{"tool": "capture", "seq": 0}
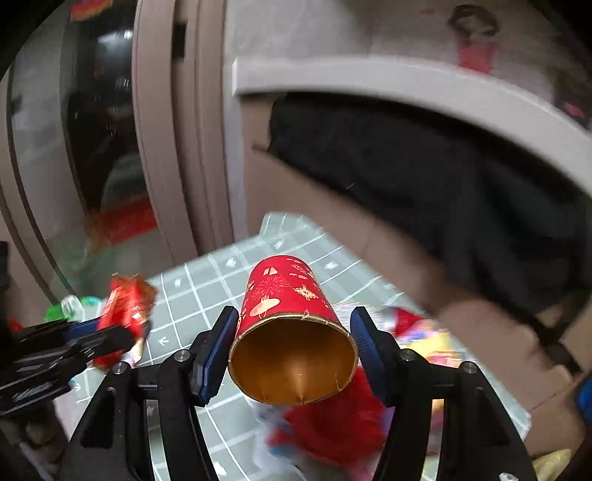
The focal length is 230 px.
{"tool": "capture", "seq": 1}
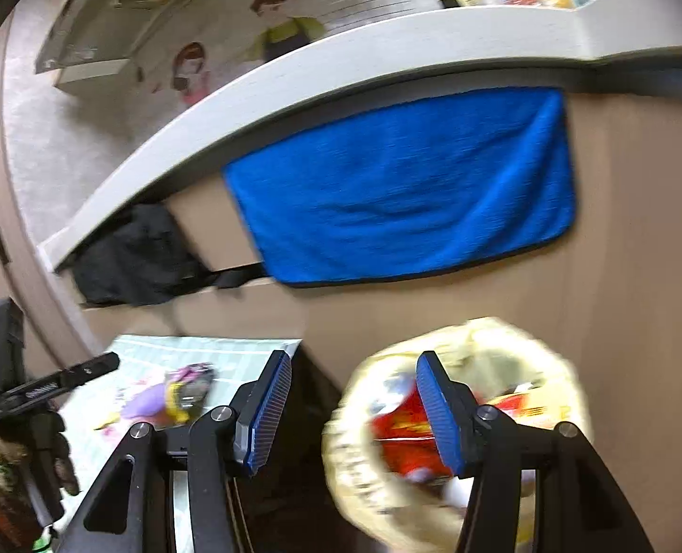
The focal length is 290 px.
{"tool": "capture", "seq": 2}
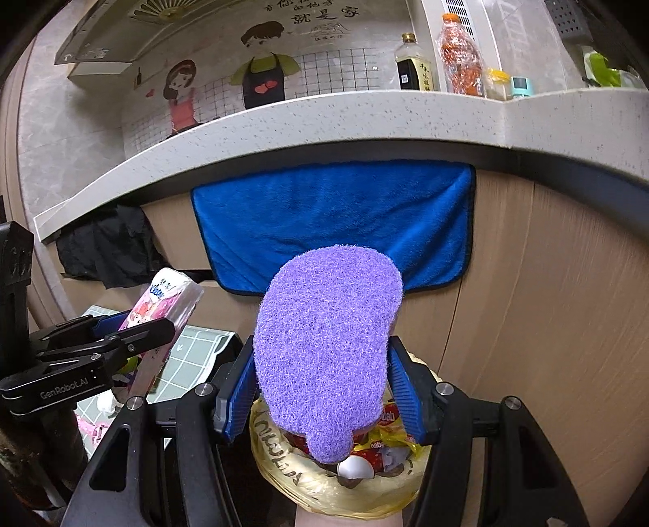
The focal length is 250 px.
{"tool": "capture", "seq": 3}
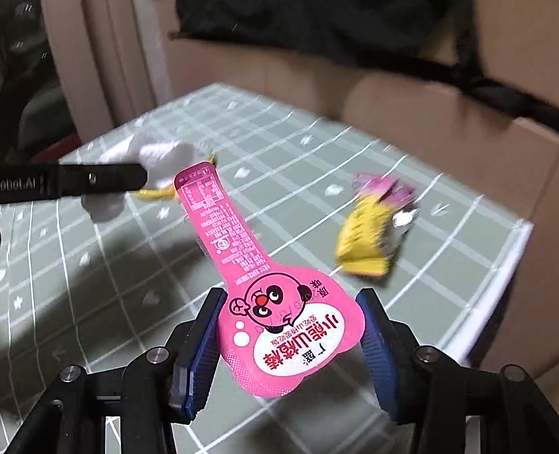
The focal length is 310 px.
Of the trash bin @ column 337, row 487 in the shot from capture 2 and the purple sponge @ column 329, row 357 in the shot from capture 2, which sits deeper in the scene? trash bin
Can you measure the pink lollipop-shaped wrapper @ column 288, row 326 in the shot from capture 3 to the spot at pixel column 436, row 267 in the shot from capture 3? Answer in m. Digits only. 0.171
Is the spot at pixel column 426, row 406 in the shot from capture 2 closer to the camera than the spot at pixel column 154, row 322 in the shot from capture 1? Yes.
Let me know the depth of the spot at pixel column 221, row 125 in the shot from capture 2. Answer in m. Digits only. 0.232
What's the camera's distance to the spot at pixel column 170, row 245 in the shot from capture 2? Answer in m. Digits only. 0.359
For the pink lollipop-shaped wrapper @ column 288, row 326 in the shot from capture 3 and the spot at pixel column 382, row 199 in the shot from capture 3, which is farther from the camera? spot at pixel column 382, row 199 in the shot from capture 3
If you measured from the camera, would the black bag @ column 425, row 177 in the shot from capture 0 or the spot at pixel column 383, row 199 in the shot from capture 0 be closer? black bag @ column 425, row 177 in the shot from capture 0
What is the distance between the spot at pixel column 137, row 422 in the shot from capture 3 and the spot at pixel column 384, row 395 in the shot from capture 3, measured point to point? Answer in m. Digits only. 0.063
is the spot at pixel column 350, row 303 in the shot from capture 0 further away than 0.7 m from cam No.
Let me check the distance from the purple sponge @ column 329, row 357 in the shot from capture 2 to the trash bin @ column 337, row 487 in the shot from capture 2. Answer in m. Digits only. 0.191
